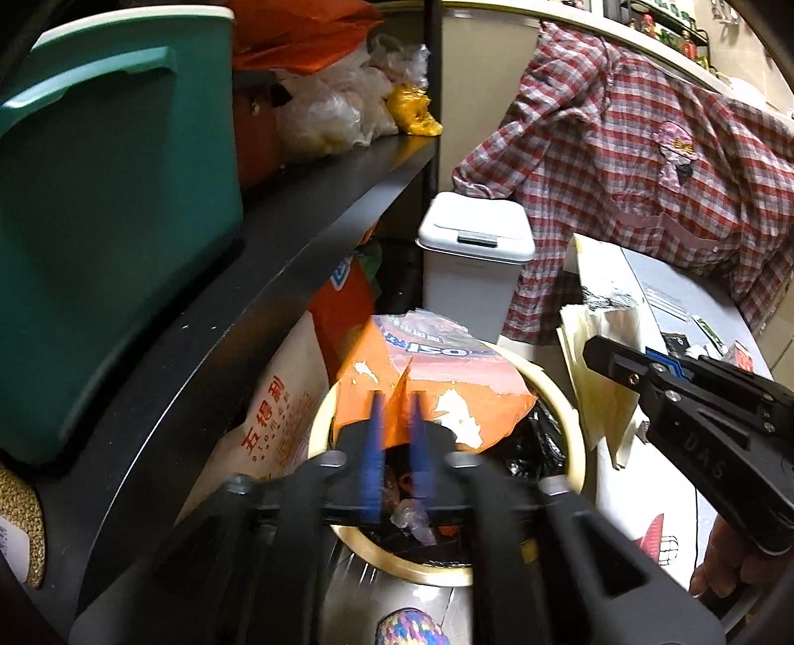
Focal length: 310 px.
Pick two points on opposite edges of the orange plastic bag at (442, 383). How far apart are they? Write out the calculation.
Physical size ≈ 10.5 cm
Edge pixels: (339, 373), (530, 393)
Apparent size = √((530 - 339)² + (393 - 373)²) = 192 px
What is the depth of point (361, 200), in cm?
25.0
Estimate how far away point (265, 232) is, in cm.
20.1
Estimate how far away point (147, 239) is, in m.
0.10
